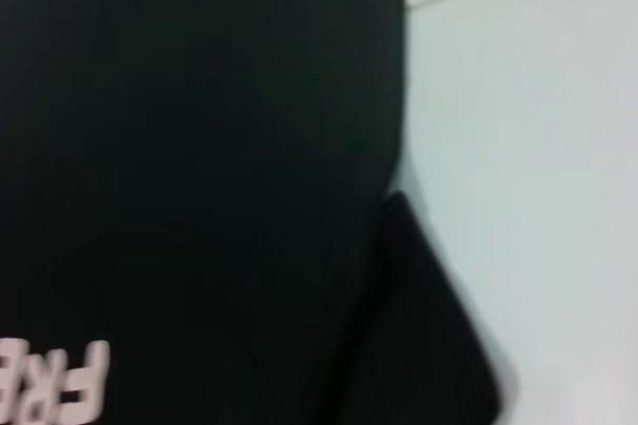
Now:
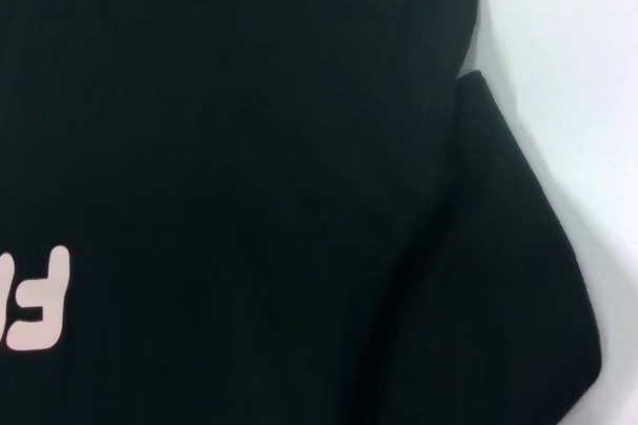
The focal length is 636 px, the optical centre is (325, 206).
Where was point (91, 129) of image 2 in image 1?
[125, 247]
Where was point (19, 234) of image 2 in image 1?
[70, 332]
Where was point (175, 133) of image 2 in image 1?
[188, 246]
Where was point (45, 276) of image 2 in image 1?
[90, 365]
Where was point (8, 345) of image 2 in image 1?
[61, 422]
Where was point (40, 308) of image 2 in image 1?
[86, 391]
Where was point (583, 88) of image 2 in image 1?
[474, 202]
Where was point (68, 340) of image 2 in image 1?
[107, 415]
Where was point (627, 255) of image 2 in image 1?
[505, 323]
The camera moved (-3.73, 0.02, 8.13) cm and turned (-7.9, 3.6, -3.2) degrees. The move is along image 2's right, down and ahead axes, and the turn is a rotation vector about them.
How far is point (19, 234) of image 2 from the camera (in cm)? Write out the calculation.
Match in image 1: (70, 332)
Lens distortion: small
Without the rotation = (70, 332) rotated by (7.9, -3.6, 3.2) degrees = (23, 229)
Disparity in y = 229 - 234 = -5 px, too small to triangulate
Depth by eye: about 32.2 cm
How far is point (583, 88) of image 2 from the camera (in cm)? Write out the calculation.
Match in image 1: (474, 202)
Lens distortion: small
Without the rotation = (474, 202) rotated by (7.9, -3.6, 3.2) degrees = (436, 122)
Disparity in x = 436 - 583 = -147 px
Pixels from centre = 436 - 325 = 111 px
Depth = (focal length * move right - pixels from centre * move ahead) / disparity = (636 * (-3.73) - 111 * 8.13) / (-147) = (-2372.28 - 902.43) / (-147) = -3274.71 / (-147) = 22.3 cm
